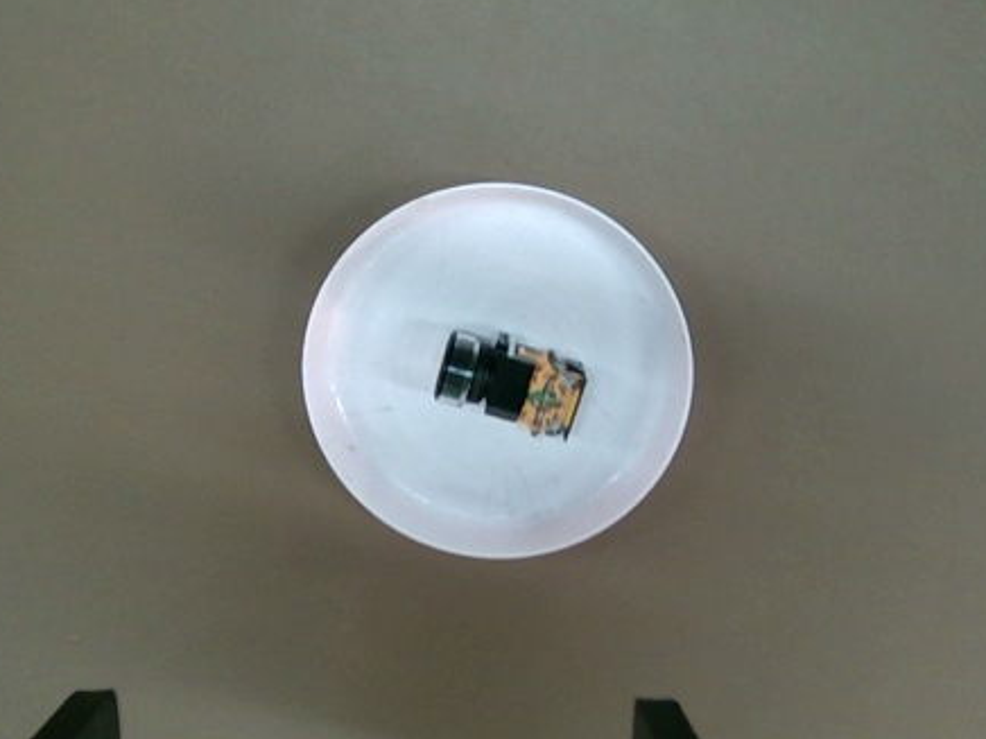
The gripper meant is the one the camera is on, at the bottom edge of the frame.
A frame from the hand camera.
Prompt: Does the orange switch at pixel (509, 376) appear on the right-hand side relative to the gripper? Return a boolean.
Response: true

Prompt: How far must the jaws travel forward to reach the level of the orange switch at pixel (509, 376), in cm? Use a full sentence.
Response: The forward offset of the orange switch at pixel (509, 376) from the gripper's fingertips along the gripper's axis is 24 cm.

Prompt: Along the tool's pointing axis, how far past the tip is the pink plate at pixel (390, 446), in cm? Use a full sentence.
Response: Only counting the approach direction, the pink plate at pixel (390, 446) is forward of the fingertip plane by 29 cm.

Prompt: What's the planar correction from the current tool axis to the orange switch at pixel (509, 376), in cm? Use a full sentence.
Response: Aligning the claw with the orange switch at pixel (509, 376) in the gripper's frame takes 4 cm right and 4 cm up.

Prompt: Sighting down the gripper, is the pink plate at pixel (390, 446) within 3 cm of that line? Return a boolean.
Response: true

